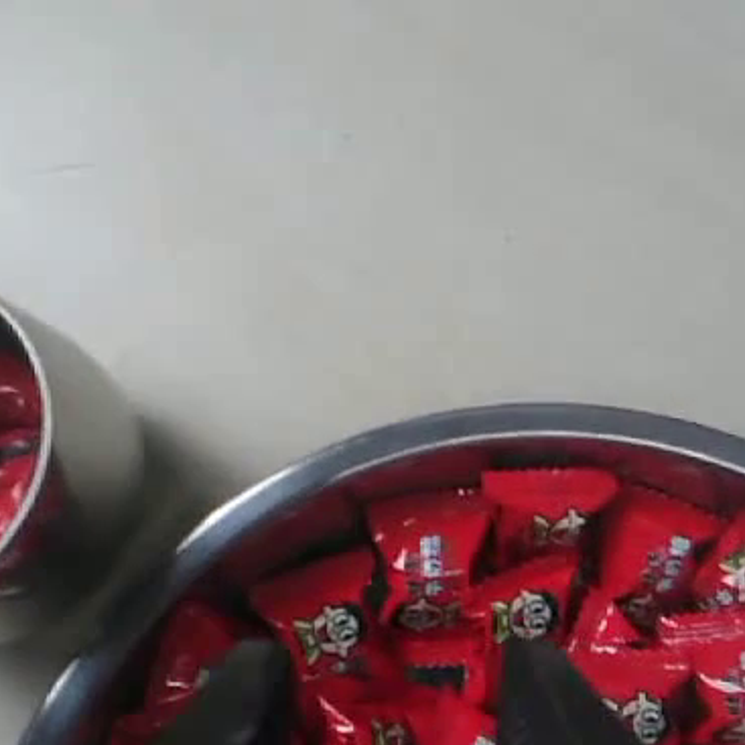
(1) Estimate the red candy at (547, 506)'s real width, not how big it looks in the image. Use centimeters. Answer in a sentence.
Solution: A grasp on the red candy at (547, 506) requires a jaw opening of about 1.8 centimetres.
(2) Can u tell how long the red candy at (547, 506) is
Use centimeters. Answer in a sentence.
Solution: The longest side of the red candy at (547, 506) is approximately 2.7 centimetres.
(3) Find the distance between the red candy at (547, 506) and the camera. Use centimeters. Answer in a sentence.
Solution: The red candy at (547, 506) is at a depth of 21.6 centimetres.
